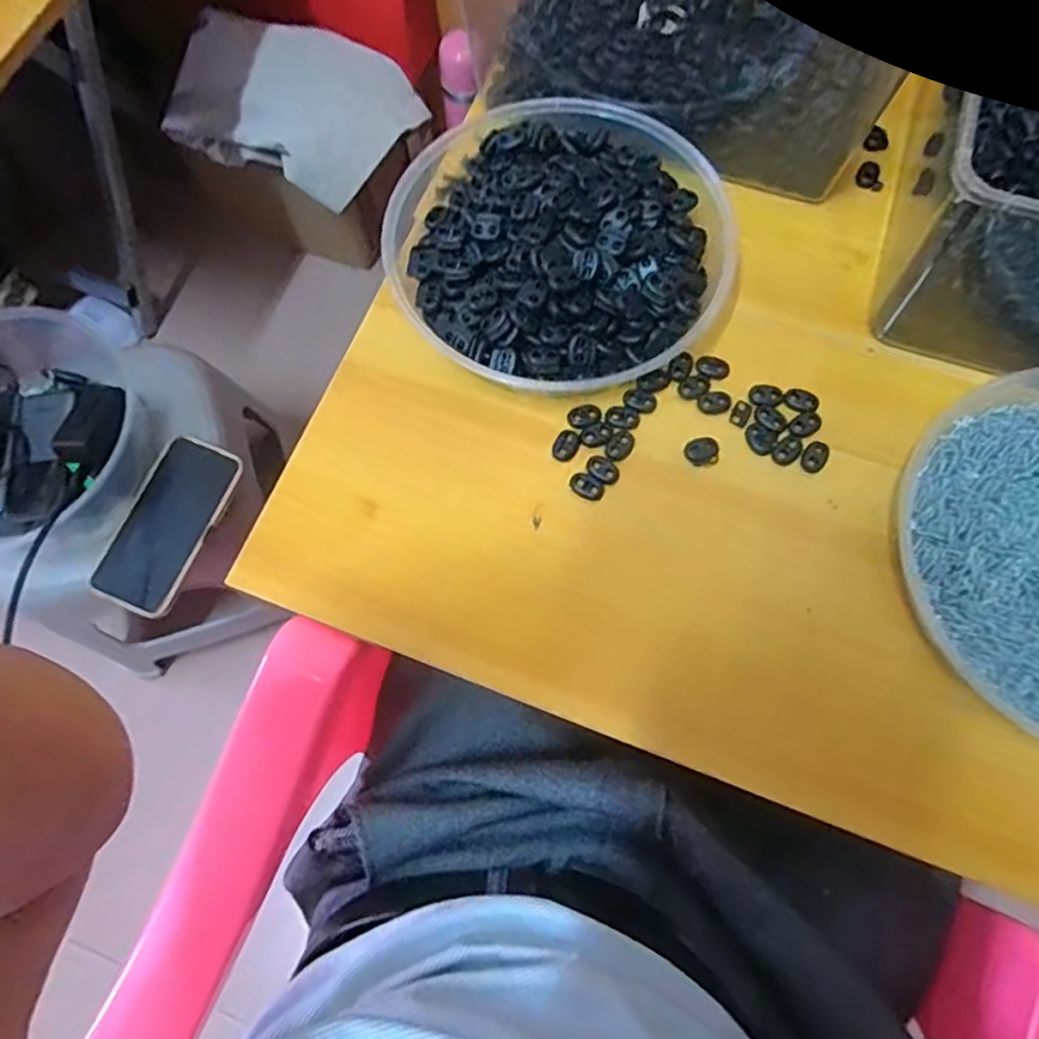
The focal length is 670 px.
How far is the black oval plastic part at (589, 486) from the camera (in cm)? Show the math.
Opposite edges: (569, 479), (603, 496)
Real span ≈ 2.4 cm
Apparent span = √((603 − 569)² + (496 − 479)²) = 38 px
Distance = focal length × real span ÷ apparent span = 670 × 2.4 ÷ 38 = 42.3 cm
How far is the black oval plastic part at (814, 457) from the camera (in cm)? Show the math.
Opposite edges: (822, 442), (806, 473)
Real span ≈ 2.2 cm
Apparent span = √((822 − 806)² + (473 − 442)²) = 35 px
Distance = focal length × real span ÷ apparent span = 670 × 2.2 ÷ 35 = 42.1 cm
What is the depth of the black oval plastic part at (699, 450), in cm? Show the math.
Opposite edges: (682, 452), (719, 452)
Real span ≈ 2.4 cm
Apparent span = 719 − 682 = 37 px
Distance = focal length × real span ÷ apparent span = 670 × 2.4 ÷ 37 = 43.5 cm
